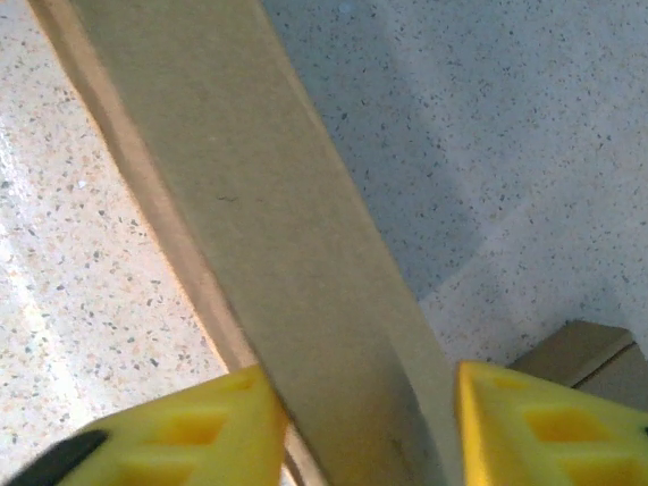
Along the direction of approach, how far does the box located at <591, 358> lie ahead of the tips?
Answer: roughly 5 inches
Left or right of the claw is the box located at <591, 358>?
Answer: right
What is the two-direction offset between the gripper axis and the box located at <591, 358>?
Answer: 5 inches right and 5 inches down
